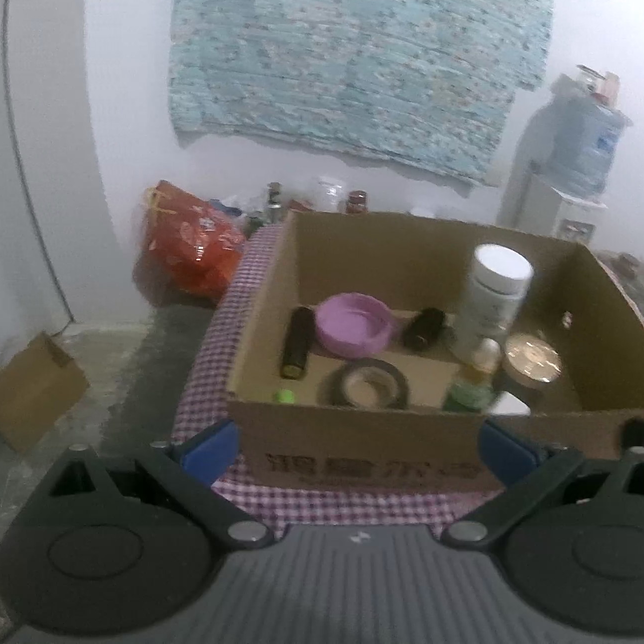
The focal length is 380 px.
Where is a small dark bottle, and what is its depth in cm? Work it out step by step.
Position in the image: (422, 326)
Opposite edges: (412, 318), (438, 341)
Span in pixels = √((438 - 412)² + (341 - 318)²) = 35 px
Actual span ≈ 3.6 cm
Distance = focal length · actual span / span in pixels = 380 · 3.6 / 35 = 39.1 cm
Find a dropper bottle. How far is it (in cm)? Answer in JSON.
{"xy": [474, 379], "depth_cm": 26.1}
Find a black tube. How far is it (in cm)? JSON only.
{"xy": [298, 341], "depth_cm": 35.2}
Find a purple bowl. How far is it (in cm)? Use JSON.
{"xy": [354, 323], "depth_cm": 38.2}
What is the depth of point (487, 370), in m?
0.26
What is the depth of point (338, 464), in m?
0.23
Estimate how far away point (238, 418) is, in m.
0.19
